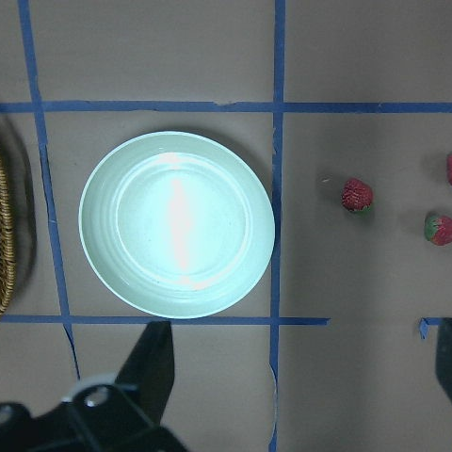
The plate at (x=177, y=225) has a width of 7.8 inches.
The plate at (x=177, y=225) has a depth from the camera of 18.2 inches.
